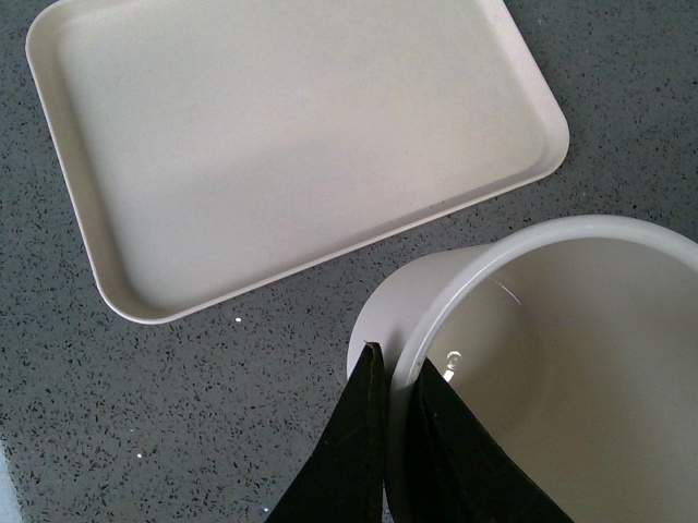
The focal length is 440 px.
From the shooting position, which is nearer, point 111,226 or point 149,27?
point 111,226

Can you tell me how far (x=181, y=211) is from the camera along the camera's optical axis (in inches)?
10.48

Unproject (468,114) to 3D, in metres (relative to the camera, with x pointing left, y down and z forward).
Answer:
(-0.081, -0.103, 0.291)

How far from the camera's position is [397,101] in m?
0.290

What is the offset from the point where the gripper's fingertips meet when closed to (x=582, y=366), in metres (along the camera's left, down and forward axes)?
(-0.072, 0.013, 0.048)

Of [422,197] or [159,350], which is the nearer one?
[159,350]

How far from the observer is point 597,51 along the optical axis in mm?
309

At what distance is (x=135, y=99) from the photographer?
11.04 inches

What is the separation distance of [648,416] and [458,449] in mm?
91

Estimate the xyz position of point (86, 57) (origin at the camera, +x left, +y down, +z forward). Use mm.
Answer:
(173, -140, 285)

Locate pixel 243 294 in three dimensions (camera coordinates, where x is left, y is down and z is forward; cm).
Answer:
(6.2, 1.6, 25.8)

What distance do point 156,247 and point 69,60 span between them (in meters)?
0.144

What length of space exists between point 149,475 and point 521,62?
13.70 inches

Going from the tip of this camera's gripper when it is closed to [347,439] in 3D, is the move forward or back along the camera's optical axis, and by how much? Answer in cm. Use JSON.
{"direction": "back", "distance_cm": 3.2}

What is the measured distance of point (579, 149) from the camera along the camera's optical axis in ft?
0.959

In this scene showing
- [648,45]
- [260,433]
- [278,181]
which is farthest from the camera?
[648,45]

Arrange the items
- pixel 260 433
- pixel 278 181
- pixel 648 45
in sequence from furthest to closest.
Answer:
pixel 648 45 → pixel 278 181 → pixel 260 433

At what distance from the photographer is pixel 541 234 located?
81 millimetres

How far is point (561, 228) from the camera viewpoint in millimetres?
81

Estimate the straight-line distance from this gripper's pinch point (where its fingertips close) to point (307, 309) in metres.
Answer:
0.161

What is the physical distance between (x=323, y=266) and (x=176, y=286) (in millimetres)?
88

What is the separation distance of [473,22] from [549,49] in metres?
0.057

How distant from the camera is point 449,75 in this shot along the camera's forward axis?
297 millimetres

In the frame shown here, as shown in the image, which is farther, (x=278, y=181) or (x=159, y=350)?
(x=278, y=181)

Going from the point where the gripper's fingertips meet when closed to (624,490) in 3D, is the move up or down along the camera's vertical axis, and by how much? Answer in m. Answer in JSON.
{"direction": "down", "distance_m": 0.042}

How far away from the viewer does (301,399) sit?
9.79 inches

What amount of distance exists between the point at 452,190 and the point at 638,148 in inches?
5.40
